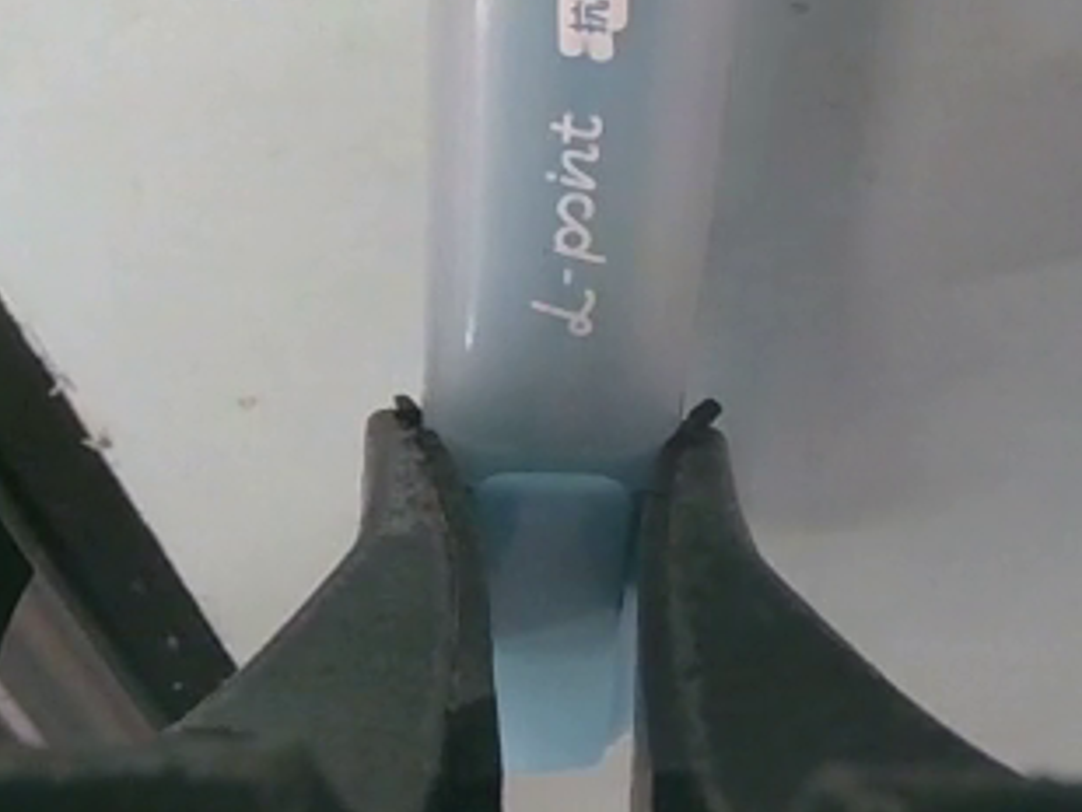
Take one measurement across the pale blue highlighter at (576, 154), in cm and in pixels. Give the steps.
Physical size ~ 2.1 cm
Endpoints: (434, 145), (714, 163)
Size in the image = sqrt((714 - 434)**2 + (163 - 145)**2) = 281 px
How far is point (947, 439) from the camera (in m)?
0.175
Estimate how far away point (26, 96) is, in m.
0.157
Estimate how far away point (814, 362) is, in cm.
17.0
